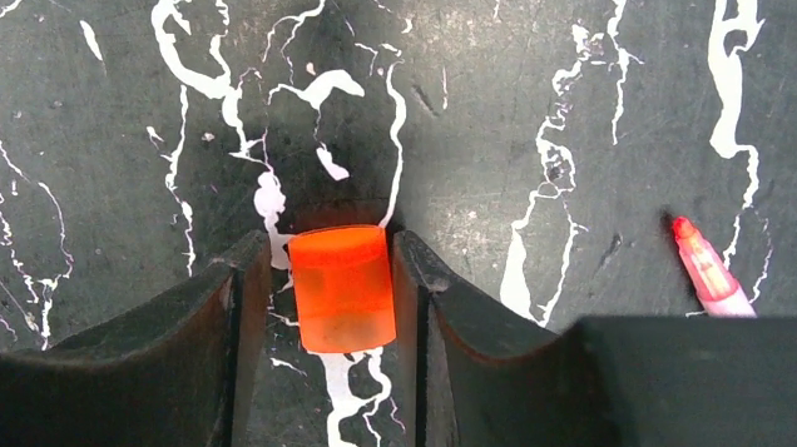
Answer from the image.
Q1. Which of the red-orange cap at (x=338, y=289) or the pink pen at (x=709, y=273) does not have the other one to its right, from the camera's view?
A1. the pink pen

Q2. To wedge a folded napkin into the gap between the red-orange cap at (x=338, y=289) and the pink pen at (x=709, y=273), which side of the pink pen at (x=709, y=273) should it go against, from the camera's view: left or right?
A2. left

